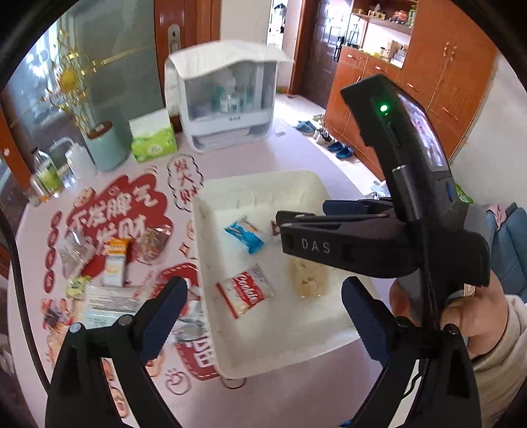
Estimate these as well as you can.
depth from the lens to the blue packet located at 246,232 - 0.37 metres
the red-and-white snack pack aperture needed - 0.08 metres
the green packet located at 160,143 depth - 0.48 metres
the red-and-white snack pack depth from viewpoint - 0.32 metres
